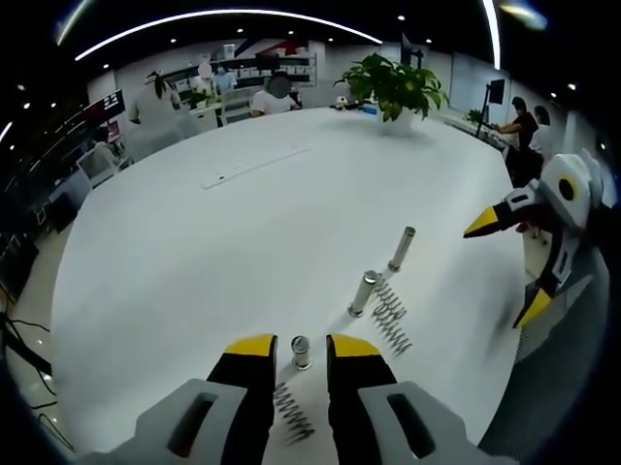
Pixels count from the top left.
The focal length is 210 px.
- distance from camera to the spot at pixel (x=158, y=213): 12.7 inches
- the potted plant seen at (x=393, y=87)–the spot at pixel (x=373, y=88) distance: 2.8 inches
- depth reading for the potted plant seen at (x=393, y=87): 19.7 inches
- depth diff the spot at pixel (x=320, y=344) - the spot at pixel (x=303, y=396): 1.4 inches
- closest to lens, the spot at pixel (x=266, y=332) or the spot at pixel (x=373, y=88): The spot at pixel (x=266, y=332)
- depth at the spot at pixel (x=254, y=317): 7.4 inches
